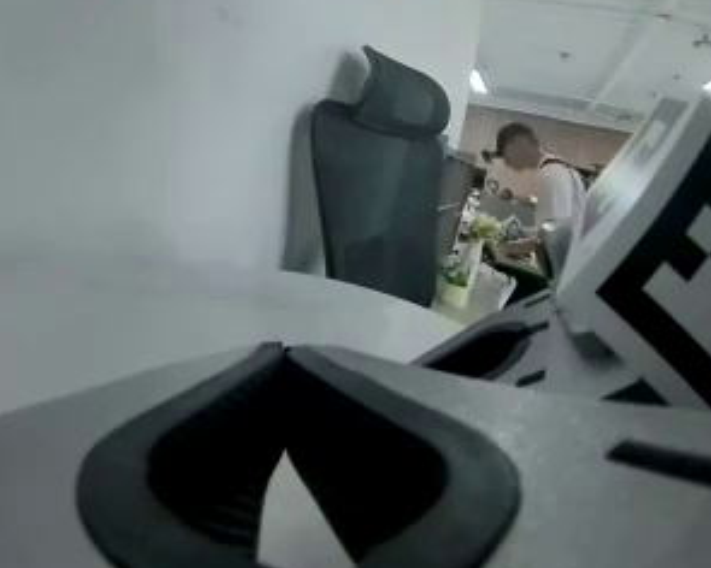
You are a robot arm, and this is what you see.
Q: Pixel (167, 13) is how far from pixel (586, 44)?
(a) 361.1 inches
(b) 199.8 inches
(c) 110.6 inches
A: b
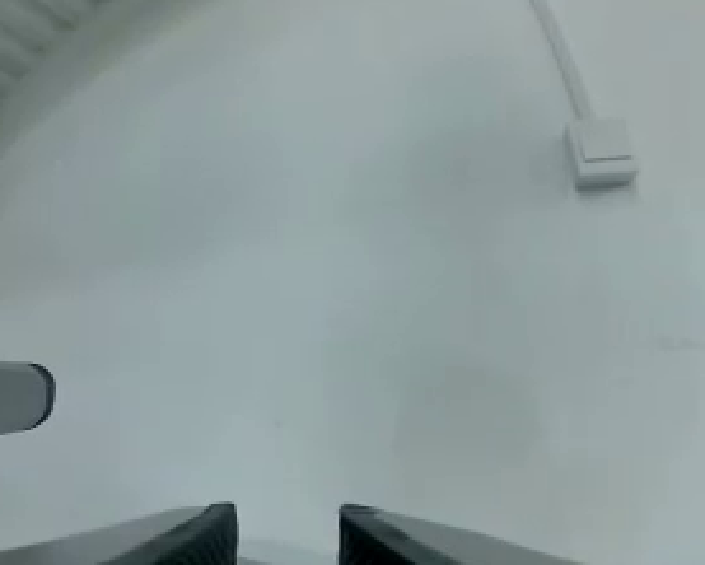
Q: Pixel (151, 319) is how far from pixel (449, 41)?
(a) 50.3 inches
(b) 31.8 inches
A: b
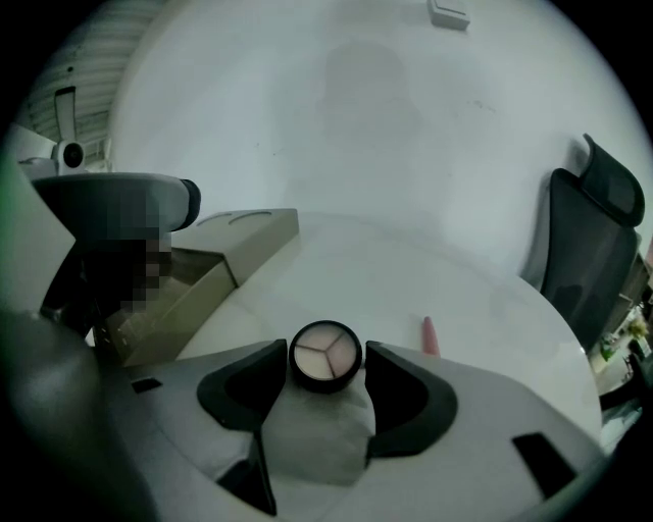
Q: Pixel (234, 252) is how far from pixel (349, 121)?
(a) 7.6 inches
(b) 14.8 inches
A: b
